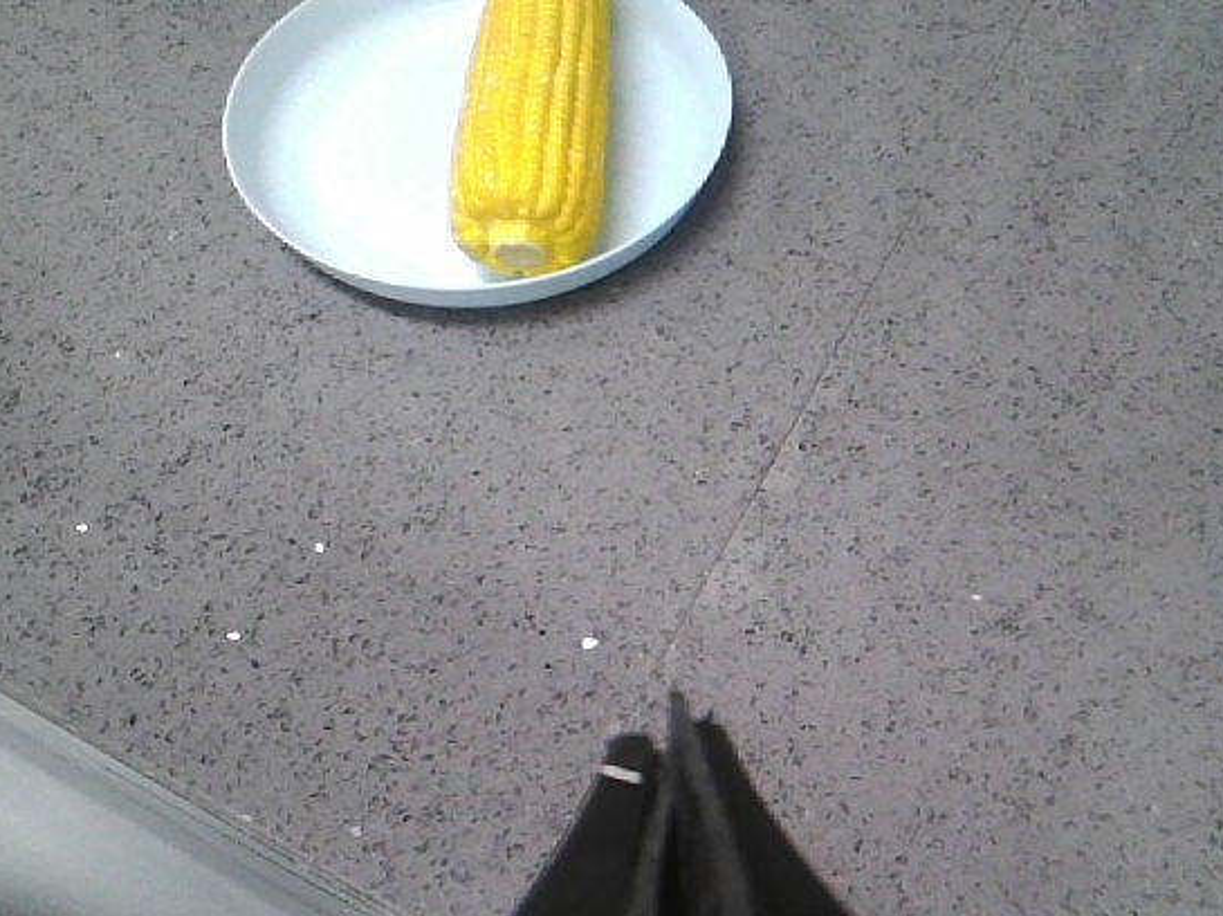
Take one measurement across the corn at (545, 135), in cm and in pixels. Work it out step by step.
True span: about 4.8 cm
Edges: (458, 130), (604, 140)
Span in pixels = sqrt((604 - 458)^2 + (140 - 130)^2) = 146 px
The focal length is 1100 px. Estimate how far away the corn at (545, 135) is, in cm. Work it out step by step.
Depth = focal length * true span / span in pixels = 1100 * 4.8 / 146 = 36.2 cm
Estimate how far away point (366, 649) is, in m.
0.318
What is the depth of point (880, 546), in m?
0.333
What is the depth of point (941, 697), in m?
0.308
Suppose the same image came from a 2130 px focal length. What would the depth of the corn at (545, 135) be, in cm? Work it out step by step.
Depth = focal length * true span / span in pixels = 2130 * 4.8 / 146 = 70.0 cm
